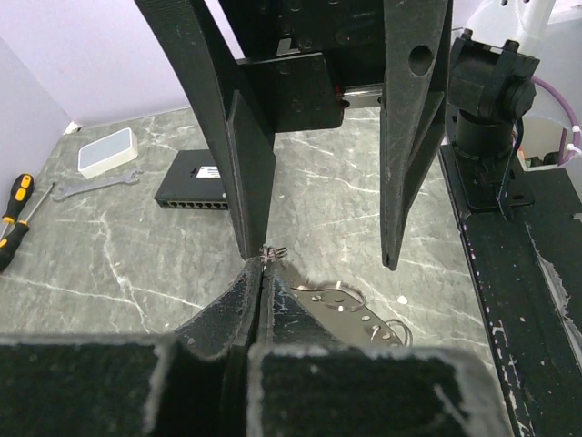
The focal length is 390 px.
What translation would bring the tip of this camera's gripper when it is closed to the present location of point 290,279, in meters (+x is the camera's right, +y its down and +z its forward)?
(0.009, 0.053, 0.315)

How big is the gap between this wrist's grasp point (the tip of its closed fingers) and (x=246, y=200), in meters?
0.04

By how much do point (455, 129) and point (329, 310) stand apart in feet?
0.98

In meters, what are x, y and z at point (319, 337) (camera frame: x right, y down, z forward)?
(0.006, 0.023, 0.077)

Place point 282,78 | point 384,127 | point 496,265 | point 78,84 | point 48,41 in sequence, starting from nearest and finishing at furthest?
point 384,127 → point 282,78 → point 496,265 → point 48,41 → point 78,84

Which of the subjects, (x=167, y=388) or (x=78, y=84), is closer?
(x=167, y=388)

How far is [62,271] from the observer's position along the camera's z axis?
1.850 ft

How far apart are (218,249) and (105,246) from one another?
0.619ft

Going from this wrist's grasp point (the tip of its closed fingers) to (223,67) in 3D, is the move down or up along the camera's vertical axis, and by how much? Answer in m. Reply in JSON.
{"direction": "up", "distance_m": 0.079}

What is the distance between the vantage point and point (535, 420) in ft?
1.07

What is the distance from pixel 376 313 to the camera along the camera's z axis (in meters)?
0.41

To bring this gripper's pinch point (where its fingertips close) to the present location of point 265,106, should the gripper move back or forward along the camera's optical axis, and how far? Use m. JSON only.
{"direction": "forward", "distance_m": 0.048}

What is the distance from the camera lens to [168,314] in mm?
475

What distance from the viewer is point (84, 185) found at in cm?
67.5

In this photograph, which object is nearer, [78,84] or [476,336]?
[476,336]

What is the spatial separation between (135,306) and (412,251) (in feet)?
1.14

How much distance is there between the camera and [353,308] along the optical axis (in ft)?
1.37

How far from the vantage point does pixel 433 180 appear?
0.50 metres

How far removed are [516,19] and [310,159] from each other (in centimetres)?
29.4

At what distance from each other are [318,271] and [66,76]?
658 mm

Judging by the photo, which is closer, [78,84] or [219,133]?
[219,133]

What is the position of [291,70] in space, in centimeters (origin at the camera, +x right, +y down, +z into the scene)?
(0.0, -6.7, 17.8)

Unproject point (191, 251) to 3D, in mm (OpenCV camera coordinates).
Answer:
(-135, 45, 528)

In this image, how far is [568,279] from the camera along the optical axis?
1.260 feet

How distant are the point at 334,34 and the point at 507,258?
0.35 metres

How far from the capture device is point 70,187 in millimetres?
683

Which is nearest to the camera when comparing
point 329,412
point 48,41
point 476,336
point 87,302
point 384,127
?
point 329,412
